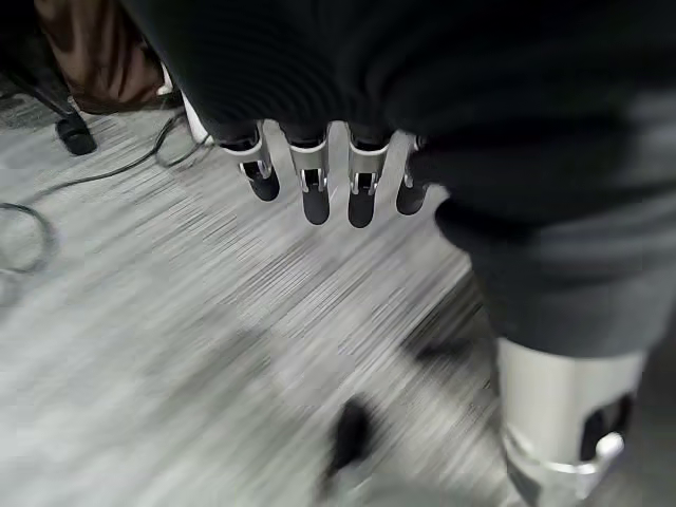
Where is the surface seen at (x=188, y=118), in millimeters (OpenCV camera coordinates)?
(-351, -350, 744)

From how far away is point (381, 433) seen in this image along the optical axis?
1.956ft

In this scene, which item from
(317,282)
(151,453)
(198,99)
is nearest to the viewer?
(198,99)

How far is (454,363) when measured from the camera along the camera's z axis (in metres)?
0.668

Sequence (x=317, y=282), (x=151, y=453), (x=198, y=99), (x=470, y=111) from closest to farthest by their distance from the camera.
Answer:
(x=470, y=111) → (x=198, y=99) → (x=151, y=453) → (x=317, y=282)

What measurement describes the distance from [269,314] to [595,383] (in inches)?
22.76

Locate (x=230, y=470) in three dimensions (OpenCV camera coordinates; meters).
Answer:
(-0.183, 0.319, 0.535)

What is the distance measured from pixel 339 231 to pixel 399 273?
0.520 ft

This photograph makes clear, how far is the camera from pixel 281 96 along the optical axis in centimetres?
7.3

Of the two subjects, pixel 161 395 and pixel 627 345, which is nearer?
pixel 627 345

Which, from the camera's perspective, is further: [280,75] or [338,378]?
[338,378]

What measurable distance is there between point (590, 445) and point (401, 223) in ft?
2.187

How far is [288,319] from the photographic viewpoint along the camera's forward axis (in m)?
0.631

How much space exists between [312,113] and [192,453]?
610mm

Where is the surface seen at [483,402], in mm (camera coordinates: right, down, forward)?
(277, 258, 655)

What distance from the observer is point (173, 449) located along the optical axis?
53.0 cm

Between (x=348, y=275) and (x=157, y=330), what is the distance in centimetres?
36.4

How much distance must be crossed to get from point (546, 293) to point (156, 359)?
631 mm

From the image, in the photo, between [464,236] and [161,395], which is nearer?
[464,236]

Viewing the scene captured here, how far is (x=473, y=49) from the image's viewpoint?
4.5 cm

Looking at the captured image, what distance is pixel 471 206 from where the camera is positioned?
0.064m

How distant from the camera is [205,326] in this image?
23.41 inches

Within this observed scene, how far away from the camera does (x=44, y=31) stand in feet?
1.949
